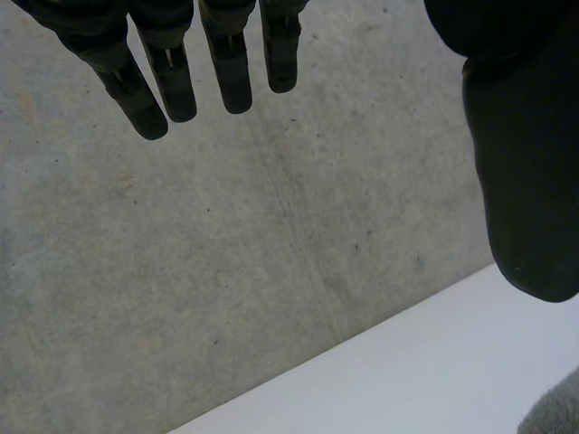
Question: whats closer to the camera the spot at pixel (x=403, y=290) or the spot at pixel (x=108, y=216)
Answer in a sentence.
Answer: The spot at pixel (x=108, y=216) is closer to the camera.

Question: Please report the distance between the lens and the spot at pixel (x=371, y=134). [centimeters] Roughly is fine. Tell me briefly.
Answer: Depth: 72 cm.

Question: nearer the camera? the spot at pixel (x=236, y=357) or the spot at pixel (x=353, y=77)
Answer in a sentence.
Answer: It looks like the spot at pixel (x=236, y=357) is nearer.

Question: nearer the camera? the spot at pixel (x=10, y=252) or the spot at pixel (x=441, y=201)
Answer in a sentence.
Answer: The spot at pixel (x=10, y=252) is closer.

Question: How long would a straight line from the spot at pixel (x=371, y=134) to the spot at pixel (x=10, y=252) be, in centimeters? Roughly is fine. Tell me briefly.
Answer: ~67 cm

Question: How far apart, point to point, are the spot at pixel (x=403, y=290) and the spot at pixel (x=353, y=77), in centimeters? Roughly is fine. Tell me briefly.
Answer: Roughly 44 cm.

